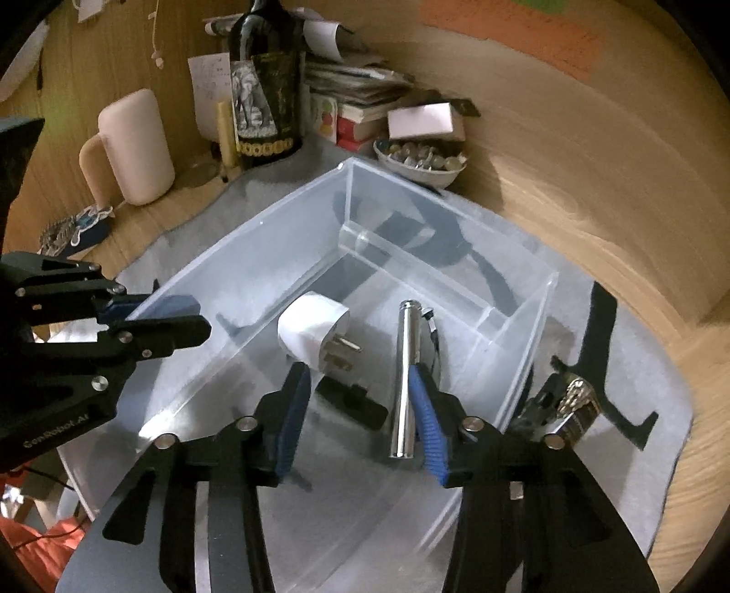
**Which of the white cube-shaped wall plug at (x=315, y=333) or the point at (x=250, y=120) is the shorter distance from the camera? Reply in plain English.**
Of the white cube-shaped wall plug at (x=315, y=333) and the point at (x=250, y=120), the one in front from the camera's view is the white cube-shaped wall plug at (x=315, y=333).

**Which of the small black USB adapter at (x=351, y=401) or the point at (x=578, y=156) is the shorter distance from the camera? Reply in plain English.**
Of the small black USB adapter at (x=351, y=401) and the point at (x=578, y=156), the one in front from the camera's view is the small black USB adapter at (x=351, y=401).

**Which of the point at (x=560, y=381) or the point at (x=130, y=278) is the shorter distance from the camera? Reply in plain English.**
Of the point at (x=560, y=381) and the point at (x=130, y=278), the one in front from the camera's view is the point at (x=560, y=381).

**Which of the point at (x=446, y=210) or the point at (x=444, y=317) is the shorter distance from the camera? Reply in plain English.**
Of the point at (x=446, y=210) and the point at (x=444, y=317), the one in front from the camera's view is the point at (x=446, y=210).

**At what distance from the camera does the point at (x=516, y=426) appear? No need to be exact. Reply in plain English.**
The camera sees the point at (x=516, y=426) at a depth of 149 mm.

